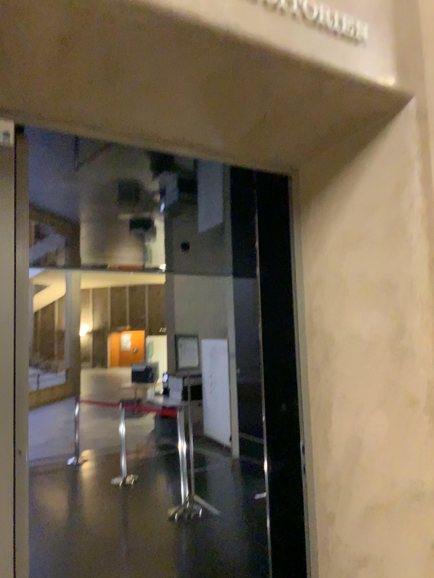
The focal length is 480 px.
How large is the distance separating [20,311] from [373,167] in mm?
1681

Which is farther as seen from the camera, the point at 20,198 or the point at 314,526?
the point at 314,526

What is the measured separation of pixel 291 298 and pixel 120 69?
54.0 inches

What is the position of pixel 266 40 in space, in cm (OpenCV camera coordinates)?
(18, -87, 173)

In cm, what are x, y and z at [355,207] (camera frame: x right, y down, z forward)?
(67, -36, 231)

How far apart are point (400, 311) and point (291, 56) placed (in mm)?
1162

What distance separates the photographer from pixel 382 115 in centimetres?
220

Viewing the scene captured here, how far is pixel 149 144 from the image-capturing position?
215 cm

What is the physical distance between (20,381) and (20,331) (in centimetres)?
19

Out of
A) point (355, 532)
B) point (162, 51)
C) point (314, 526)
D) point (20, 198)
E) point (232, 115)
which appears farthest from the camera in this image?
point (314, 526)

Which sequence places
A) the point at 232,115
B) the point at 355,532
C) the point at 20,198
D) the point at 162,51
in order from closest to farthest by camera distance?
the point at 162,51, the point at 20,198, the point at 232,115, the point at 355,532

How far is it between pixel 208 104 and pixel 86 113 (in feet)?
1.63

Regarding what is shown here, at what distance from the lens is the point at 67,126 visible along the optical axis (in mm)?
1945

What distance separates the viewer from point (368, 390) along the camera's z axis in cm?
222

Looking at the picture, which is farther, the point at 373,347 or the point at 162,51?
the point at 373,347

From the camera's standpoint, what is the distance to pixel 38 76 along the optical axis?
1.72m

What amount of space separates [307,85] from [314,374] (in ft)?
4.46

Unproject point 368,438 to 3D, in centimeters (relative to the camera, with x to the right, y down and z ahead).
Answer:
(70, 72, 221)

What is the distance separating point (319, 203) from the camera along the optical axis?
8.05 feet

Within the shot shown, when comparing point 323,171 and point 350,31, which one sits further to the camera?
point 323,171

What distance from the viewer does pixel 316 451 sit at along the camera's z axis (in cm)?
241

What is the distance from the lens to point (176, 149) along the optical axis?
2.25 m

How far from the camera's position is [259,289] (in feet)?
9.18
